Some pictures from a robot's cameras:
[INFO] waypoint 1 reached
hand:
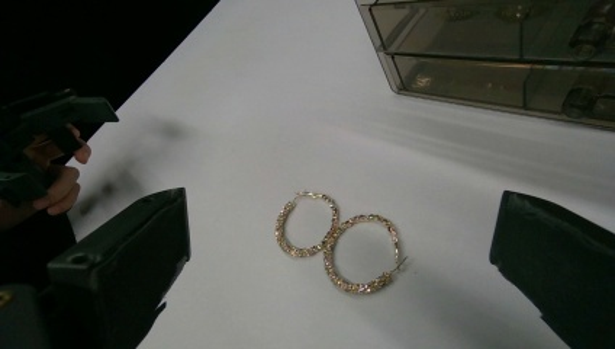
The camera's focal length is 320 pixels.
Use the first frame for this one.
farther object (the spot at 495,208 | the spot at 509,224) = the spot at 495,208
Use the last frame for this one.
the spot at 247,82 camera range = 339 millimetres
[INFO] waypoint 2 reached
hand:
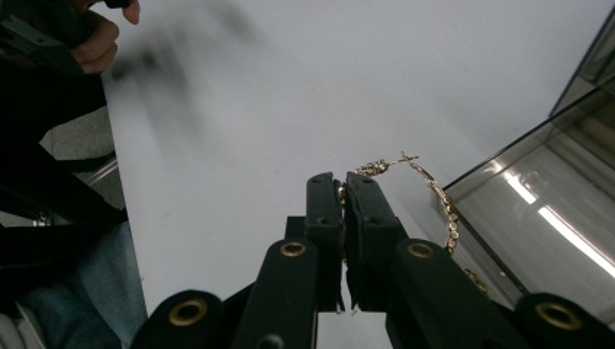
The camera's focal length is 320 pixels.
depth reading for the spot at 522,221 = 153 millimetres
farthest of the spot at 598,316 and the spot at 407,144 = the spot at 407,144
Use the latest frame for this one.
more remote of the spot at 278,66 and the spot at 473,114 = the spot at 278,66
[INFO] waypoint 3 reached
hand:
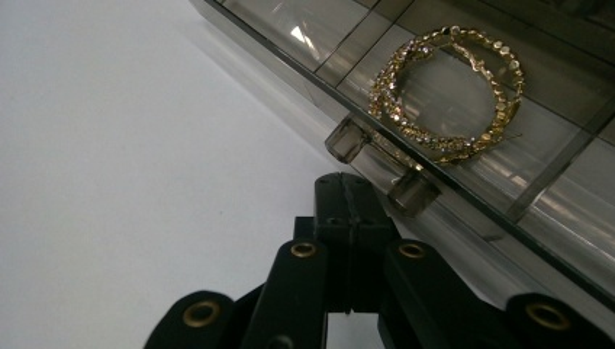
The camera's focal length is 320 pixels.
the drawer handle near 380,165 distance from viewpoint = 99 millimetres
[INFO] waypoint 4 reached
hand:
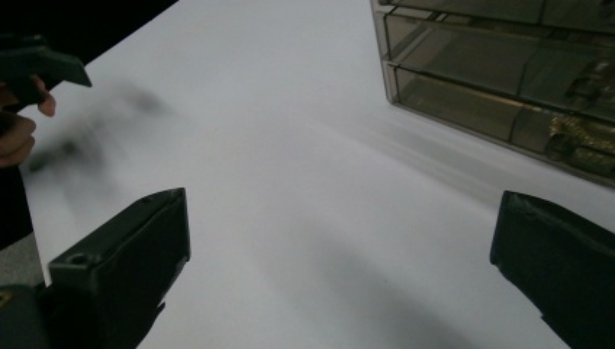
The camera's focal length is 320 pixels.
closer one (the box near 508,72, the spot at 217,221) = the box near 508,72
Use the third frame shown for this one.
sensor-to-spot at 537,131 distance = 97 millimetres
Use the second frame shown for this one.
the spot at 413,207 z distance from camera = 174 millimetres
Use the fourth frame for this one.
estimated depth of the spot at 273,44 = 322 millimetres
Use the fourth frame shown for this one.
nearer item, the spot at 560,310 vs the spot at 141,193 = the spot at 560,310
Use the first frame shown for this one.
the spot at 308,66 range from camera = 293 millimetres
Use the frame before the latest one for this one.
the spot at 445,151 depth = 92 millimetres
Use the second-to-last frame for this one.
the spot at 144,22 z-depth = 159 millimetres
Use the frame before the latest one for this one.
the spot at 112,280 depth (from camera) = 131 millimetres
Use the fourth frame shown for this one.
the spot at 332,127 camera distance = 224 millimetres
